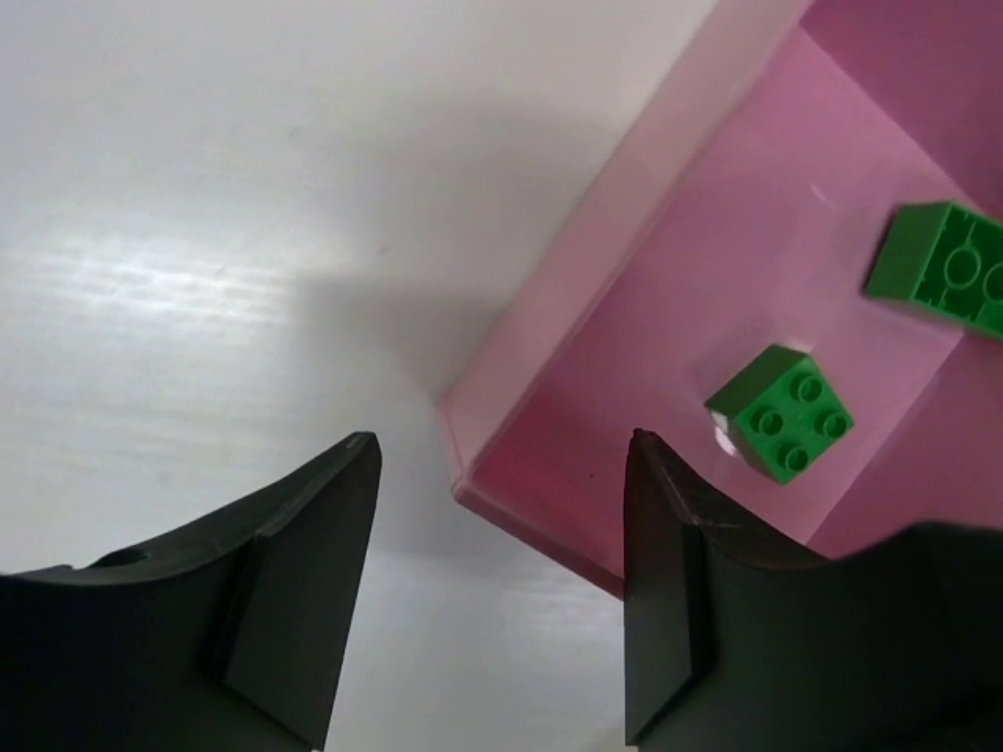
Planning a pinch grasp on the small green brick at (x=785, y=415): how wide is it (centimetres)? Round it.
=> 3 centimetres
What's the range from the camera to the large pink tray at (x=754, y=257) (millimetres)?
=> 199 millimetres
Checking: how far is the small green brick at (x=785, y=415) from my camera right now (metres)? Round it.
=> 0.19 metres
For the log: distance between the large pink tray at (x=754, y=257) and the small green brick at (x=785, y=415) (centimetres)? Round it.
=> 5 centimetres
